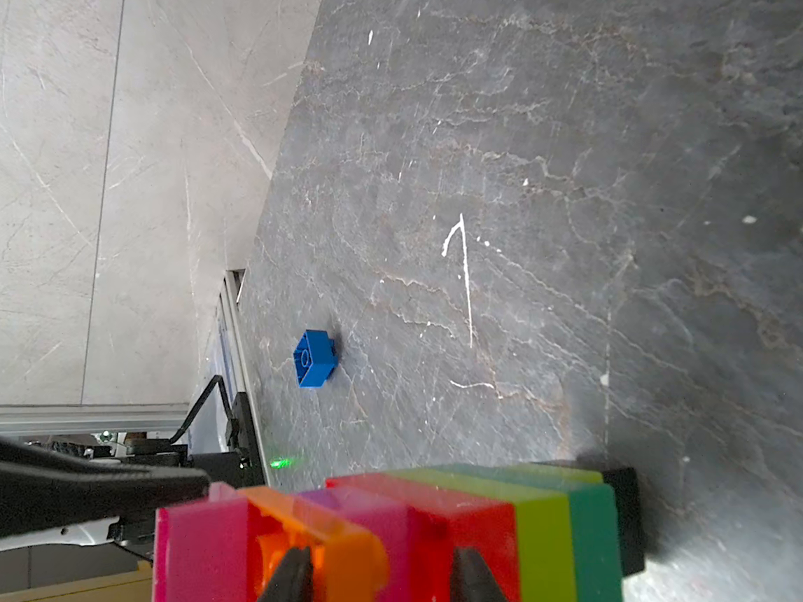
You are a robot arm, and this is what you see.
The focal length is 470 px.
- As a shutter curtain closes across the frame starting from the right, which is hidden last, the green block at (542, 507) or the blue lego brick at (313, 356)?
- the blue lego brick
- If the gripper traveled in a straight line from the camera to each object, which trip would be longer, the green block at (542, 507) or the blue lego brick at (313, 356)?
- the blue lego brick
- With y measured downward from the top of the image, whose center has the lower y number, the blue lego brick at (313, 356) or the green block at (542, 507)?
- the blue lego brick
